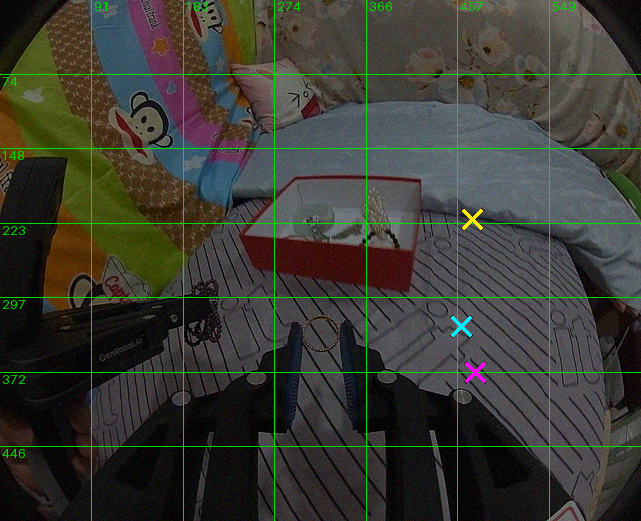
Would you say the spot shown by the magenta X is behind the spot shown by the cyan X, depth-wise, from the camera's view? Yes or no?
no
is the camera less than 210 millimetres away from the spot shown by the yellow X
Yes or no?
no
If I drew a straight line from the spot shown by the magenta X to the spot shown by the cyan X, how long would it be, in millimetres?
About 57 millimetres, straight-line.
